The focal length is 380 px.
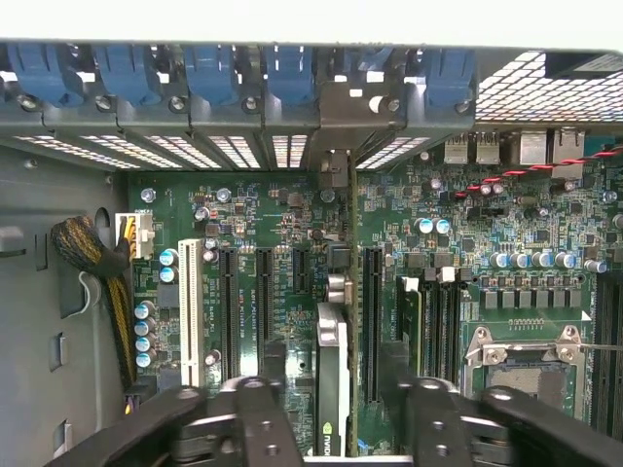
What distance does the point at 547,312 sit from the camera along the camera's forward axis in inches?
9.02

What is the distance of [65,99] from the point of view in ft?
0.330

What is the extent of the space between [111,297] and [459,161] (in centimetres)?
19.8

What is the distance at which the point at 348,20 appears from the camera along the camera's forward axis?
0.224 feet

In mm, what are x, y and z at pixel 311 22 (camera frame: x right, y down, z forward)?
(0, -39, 68)

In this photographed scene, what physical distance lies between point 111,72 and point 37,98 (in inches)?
1.10

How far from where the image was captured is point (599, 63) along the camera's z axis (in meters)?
0.085

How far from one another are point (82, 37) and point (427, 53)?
0.078m

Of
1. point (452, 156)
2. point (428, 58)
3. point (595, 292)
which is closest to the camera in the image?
point (428, 58)

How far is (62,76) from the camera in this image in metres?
0.093

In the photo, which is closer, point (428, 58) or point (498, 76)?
point (428, 58)

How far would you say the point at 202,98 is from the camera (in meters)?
0.105

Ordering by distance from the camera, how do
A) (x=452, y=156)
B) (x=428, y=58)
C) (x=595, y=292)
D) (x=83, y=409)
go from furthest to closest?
(x=595, y=292) → (x=452, y=156) → (x=83, y=409) → (x=428, y=58)

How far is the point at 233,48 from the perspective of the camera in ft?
0.318

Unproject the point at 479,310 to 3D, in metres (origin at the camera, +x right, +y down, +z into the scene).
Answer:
(0.100, 0.043, 0.227)

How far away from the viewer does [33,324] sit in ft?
0.469

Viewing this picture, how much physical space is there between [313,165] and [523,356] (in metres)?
0.169

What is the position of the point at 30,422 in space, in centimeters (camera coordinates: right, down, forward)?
(-10.5, 6.9, 14.2)

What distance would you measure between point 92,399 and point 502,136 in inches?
9.85

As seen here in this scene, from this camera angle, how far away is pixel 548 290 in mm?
227

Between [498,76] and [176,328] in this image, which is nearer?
[498,76]

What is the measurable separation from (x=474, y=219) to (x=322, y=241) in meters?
0.090

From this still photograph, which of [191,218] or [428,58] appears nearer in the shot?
[428,58]
